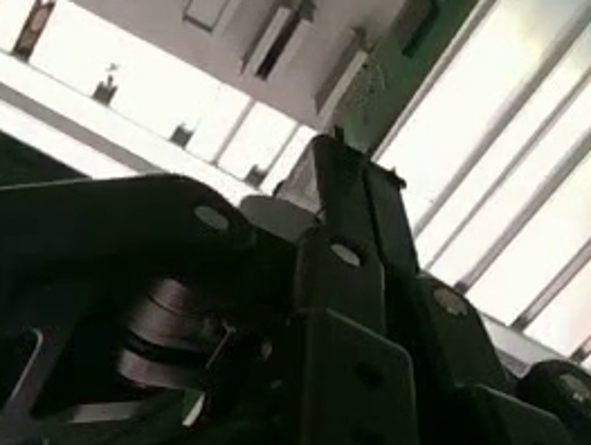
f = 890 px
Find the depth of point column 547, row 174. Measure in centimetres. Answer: 42.0 cm from the camera.
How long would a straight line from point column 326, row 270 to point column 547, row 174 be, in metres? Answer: They're about 0.324 m apart.
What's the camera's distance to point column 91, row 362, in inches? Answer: Point column 91, row 362 sits about 4.3 in away.
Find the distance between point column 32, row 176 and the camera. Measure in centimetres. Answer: I'd say 134.6 cm.
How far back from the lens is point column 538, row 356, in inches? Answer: 18.6 in, roughly.
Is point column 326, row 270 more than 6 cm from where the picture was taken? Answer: yes
